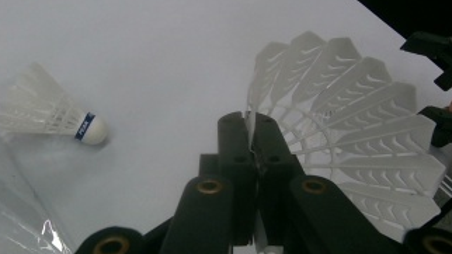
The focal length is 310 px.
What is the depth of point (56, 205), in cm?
24.8
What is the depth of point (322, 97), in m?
0.152
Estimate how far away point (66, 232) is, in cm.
24.1
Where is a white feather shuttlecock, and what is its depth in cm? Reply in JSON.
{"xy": [355, 131], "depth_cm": 15.1}
